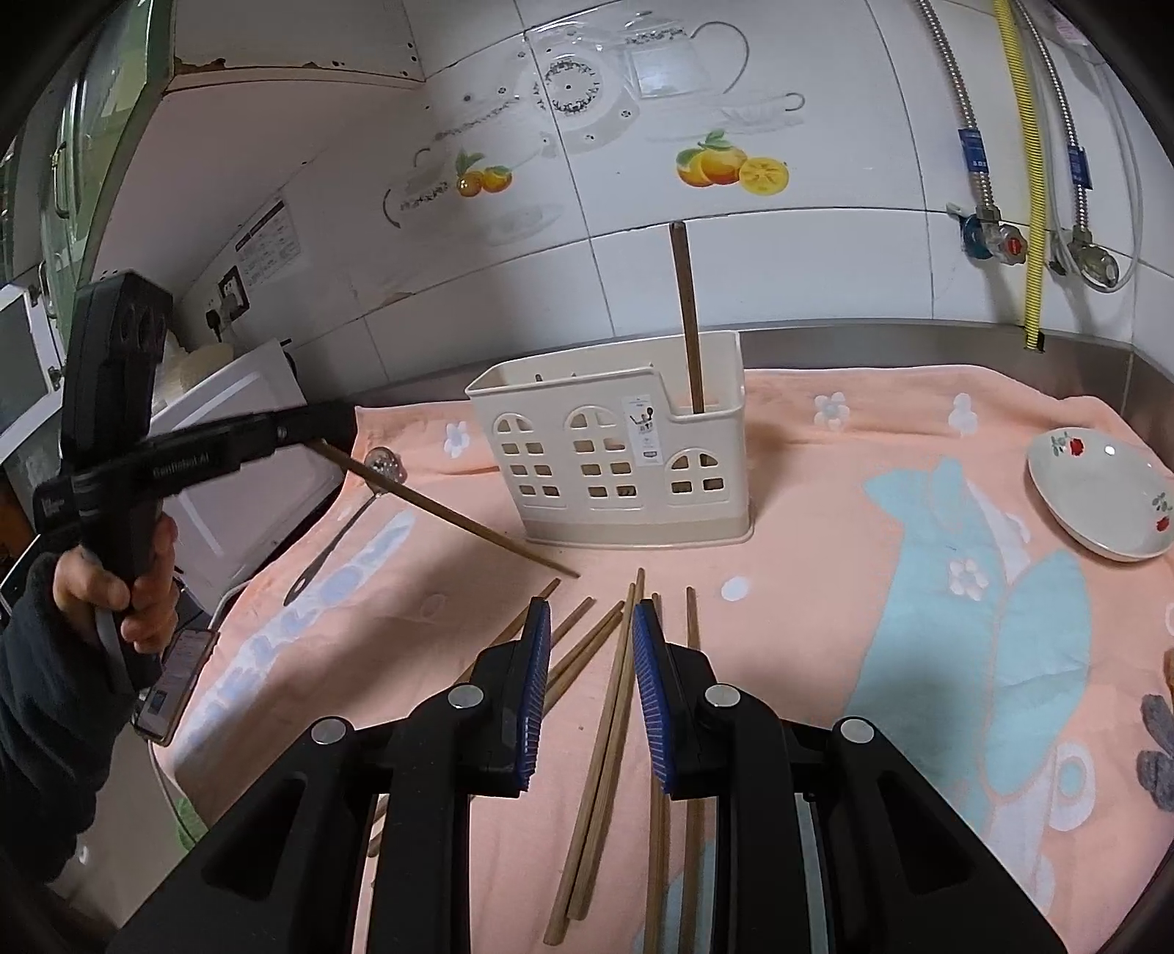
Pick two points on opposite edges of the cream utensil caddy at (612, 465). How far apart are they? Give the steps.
Physical size ≈ 15.7 cm
Opposite edges: (601, 344), (621, 547)
Apparent size = √((621 - 601)² + (547 - 344)²) = 204 px
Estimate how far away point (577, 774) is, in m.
0.209
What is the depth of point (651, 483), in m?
0.312
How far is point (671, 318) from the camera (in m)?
0.414
